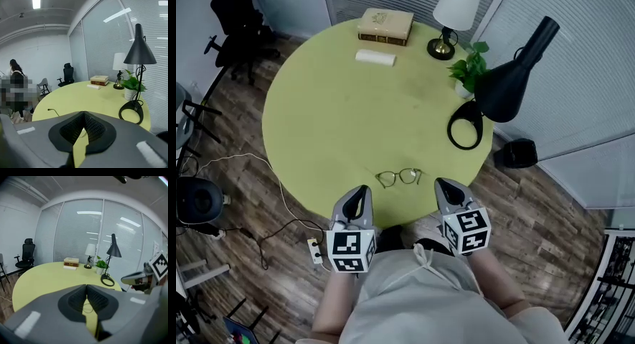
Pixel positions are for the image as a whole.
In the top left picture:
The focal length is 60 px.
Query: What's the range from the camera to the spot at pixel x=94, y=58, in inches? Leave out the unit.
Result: 44.9
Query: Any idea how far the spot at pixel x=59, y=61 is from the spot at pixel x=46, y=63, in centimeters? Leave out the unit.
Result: 53.3
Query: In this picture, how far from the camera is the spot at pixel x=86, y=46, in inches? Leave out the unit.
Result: 48.5
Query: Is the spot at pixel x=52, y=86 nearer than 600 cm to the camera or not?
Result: Yes
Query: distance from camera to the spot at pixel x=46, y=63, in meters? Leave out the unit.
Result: 1.960
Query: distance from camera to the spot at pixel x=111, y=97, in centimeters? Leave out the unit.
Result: 43.5
